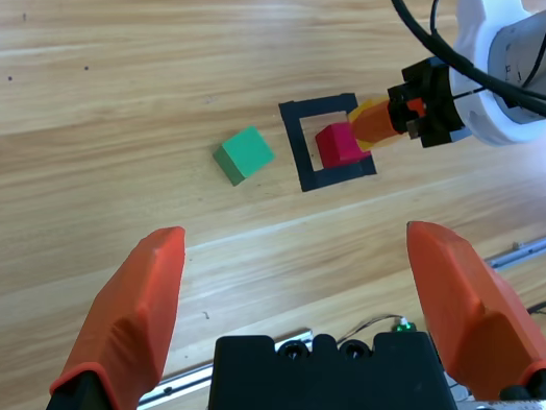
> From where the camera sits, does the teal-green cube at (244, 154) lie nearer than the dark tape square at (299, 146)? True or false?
True.
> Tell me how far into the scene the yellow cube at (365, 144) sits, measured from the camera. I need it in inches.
Approximately 15.7 in.
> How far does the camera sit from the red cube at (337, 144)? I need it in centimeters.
Approximately 43.4 cm.
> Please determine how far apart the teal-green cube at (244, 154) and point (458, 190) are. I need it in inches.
Approximately 12.0 in.
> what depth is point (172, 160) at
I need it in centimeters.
Approximately 41.4 cm.
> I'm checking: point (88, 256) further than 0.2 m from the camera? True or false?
True.
